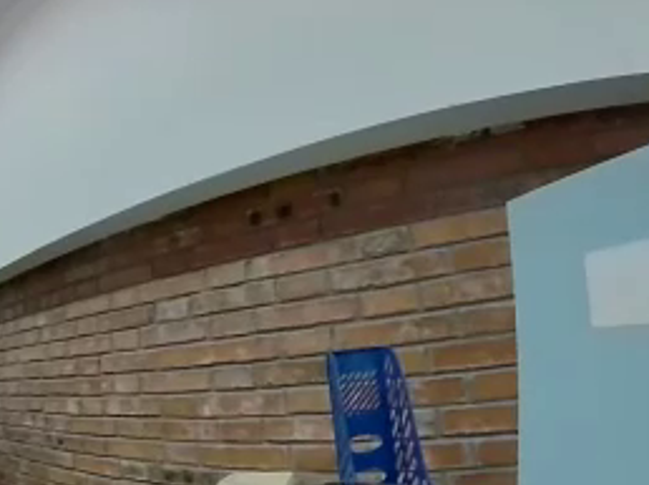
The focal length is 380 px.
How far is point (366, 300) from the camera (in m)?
0.727
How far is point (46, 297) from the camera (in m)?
1.087
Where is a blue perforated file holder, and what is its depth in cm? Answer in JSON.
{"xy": [373, 425], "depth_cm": 52.2}
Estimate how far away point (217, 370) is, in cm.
82.1
